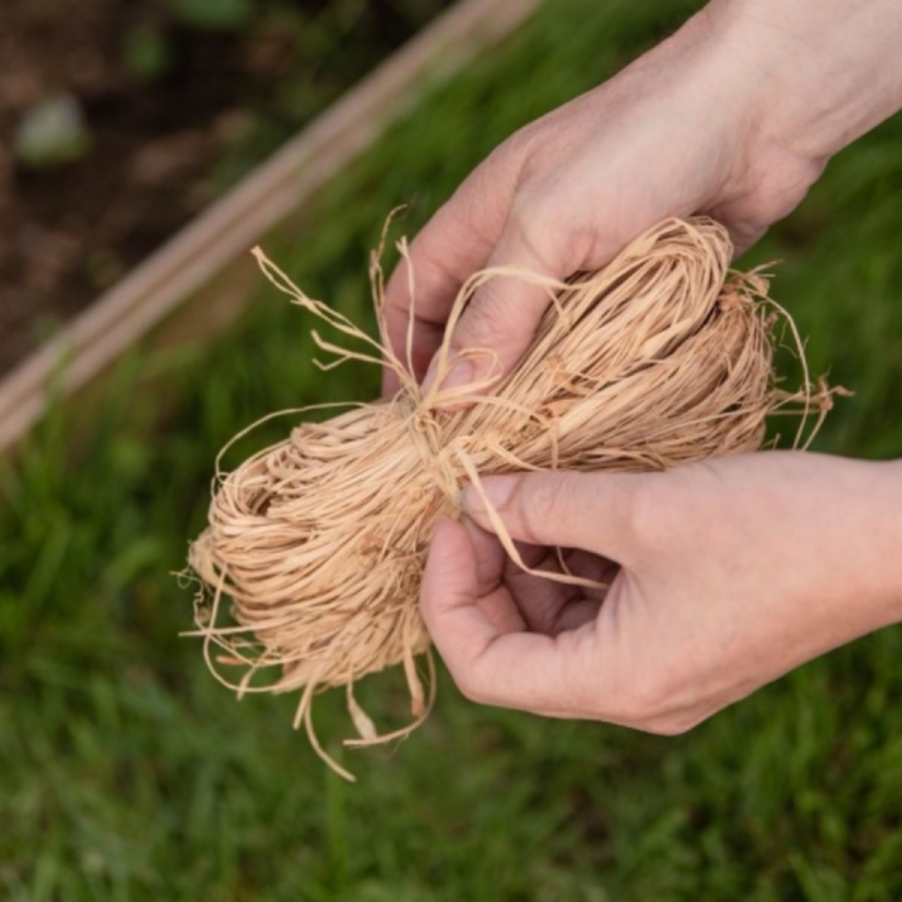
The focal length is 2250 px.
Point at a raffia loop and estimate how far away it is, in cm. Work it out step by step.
Pixel: (420, 453)
Opposite edges: (199, 629), (762, 277)
Apparent size = √((762 − 199)² + (629 − 277)²) = 664 px
Real size ≈ 20.0 cm
Depth = focal length × real size / apparent size = 2250 × 20.0 / 664 = 67.8 cm
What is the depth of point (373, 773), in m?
0.889
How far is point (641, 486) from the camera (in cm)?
64.2
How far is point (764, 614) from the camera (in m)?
0.641
